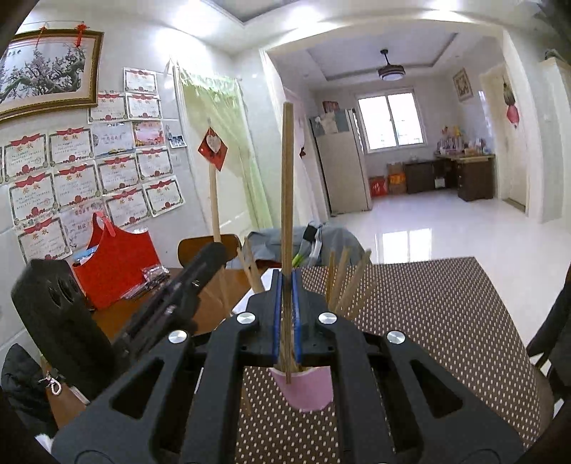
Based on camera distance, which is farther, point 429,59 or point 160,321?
point 429,59

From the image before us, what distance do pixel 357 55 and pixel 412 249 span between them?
10.354 feet

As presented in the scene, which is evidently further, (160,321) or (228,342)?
(160,321)

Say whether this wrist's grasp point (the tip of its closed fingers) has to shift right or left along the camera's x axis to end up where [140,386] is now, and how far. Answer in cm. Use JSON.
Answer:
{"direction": "left", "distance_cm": 4.9}

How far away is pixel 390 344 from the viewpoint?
66 mm

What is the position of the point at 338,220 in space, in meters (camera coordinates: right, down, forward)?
(0.853, -0.022, 3.532)

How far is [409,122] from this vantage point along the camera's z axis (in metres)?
3.889

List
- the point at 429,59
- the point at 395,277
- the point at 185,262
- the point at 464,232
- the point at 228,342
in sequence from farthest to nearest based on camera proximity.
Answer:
the point at 429,59
the point at 464,232
the point at 185,262
the point at 395,277
the point at 228,342

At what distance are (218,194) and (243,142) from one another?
67.0 centimetres

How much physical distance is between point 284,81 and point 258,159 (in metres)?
1.432

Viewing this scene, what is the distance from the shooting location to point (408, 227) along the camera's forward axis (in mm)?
2573

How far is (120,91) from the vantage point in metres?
0.891

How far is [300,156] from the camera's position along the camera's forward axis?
2.639m

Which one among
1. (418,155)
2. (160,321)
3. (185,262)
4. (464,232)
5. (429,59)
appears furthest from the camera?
(418,155)

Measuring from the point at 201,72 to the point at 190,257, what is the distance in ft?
5.398

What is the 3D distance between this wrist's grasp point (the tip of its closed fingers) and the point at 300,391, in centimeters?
20.4

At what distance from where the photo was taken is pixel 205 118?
1726 millimetres

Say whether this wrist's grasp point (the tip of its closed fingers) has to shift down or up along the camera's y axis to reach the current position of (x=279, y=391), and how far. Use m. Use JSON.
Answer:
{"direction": "down", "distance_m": 0.240}

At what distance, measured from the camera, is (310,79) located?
3552 mm

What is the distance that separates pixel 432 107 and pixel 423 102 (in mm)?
217

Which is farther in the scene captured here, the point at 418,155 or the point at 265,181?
the point at 418,155

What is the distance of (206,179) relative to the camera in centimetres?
174.7

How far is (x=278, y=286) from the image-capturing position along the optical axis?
0.373ft

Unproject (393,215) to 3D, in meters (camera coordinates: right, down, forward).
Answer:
(1.639, -0.091, 3.104)

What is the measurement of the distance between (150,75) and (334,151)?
9.808 ft

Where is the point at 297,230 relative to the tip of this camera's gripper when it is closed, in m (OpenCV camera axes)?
(0.046, -0.003, 0.710)

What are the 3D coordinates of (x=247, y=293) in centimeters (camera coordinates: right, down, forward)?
(-10.9, 20.7, 60.4)
